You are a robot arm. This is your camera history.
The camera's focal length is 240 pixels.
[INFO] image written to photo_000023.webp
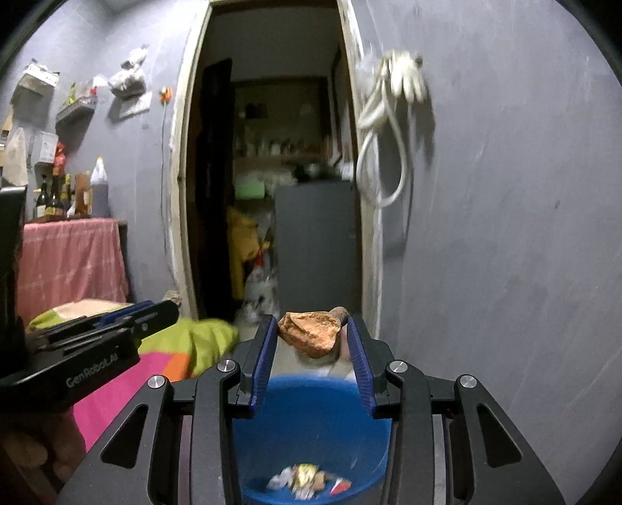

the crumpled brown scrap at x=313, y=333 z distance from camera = 11 centimetres
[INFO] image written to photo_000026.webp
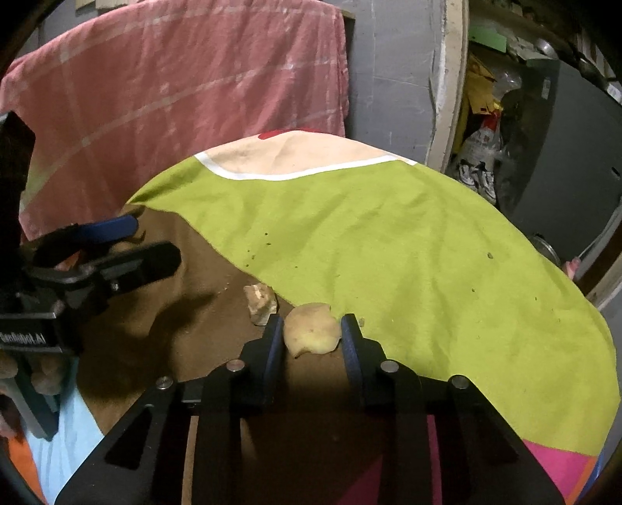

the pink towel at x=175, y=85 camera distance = 18 centimetres
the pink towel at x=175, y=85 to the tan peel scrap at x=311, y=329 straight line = 28 centimetres
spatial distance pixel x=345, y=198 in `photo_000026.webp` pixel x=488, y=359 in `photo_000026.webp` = 15 centimetres
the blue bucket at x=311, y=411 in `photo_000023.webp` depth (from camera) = 38 centimetres
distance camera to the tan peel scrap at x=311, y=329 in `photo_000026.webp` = 11 centimetres
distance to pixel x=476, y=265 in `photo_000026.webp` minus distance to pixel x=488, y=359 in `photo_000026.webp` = 4 centimetres
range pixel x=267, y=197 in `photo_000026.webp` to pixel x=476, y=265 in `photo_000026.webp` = 17 centimetres
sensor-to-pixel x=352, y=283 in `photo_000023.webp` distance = 124 centimetres
